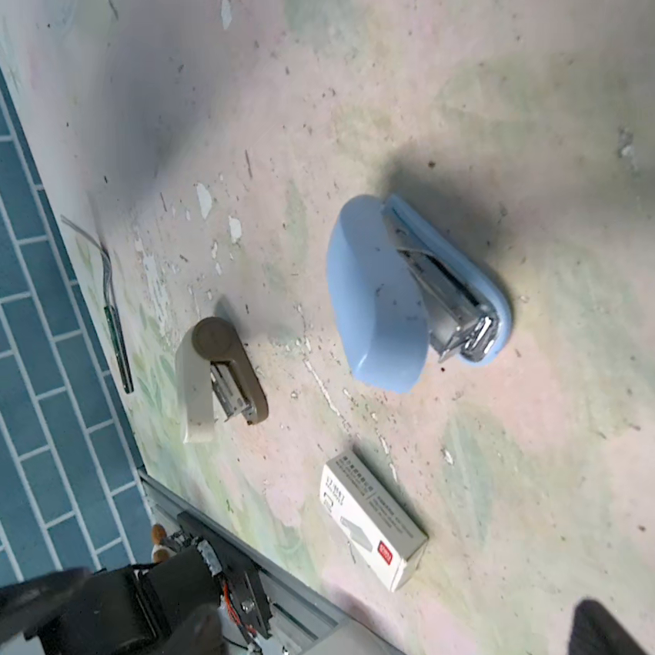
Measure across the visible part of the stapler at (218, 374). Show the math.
Actual size ≈ 4.3 cm
Edge pixels: (179, 388), (251, 363)
Size in pixels = √((251 − 179)² + (388 − 363)²) = 76 px
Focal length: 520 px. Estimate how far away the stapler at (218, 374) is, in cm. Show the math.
Depth = focal length × actual size / size in pixels = 520 × 4.3 / 76 = 29.4 cm
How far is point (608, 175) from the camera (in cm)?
12.1
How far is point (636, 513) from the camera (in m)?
0.143
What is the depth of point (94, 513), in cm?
73.0
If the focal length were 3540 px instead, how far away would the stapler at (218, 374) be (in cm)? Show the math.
Depth = focal length × actual size / size in pixels = 3540 × 4.3 / 76 = 200.3 cm
